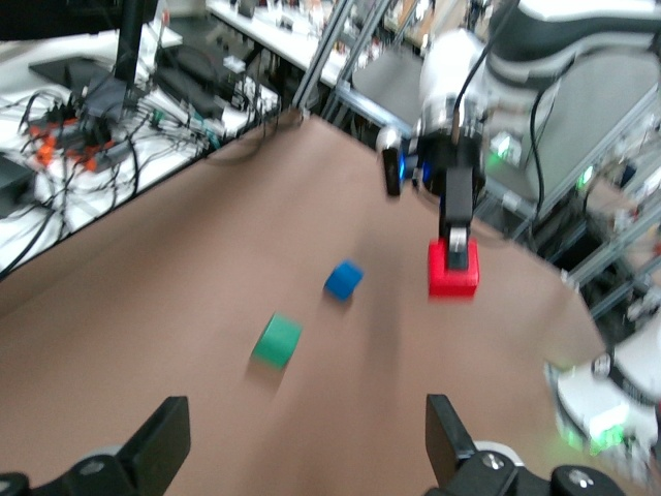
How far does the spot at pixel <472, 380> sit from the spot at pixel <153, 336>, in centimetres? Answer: About 59 cm apart.
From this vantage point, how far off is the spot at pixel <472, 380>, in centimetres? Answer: The spot at pixel <472, 380> sits about 79 cm away.
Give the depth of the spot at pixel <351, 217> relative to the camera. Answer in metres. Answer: Estimated at 1.03 m.
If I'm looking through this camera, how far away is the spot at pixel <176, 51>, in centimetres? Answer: The camera is 108 cm from the spot at pixel <176, 51>.
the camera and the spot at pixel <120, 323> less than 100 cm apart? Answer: Yes.
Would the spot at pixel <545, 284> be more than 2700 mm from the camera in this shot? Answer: No.
